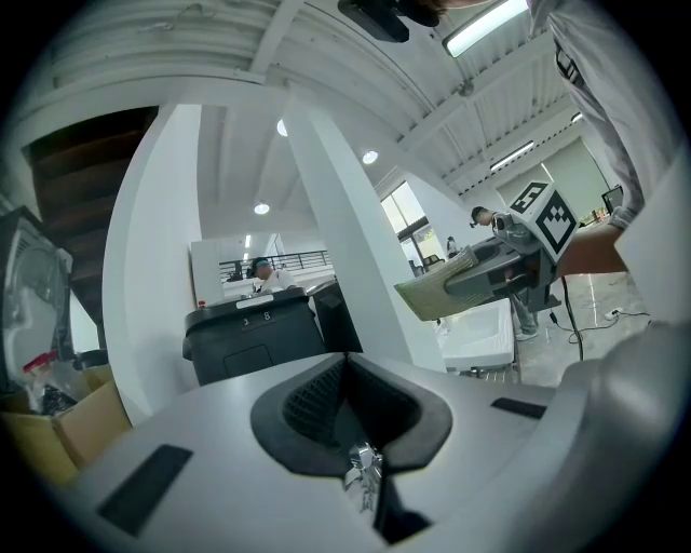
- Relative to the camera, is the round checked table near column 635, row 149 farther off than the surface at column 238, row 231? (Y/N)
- I can't spot any round checked table.
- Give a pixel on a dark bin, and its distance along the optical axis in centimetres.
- column 254, row 335, 53.6 centimeters
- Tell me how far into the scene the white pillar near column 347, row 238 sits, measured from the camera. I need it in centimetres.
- Estimated at 65.8 centimeters.
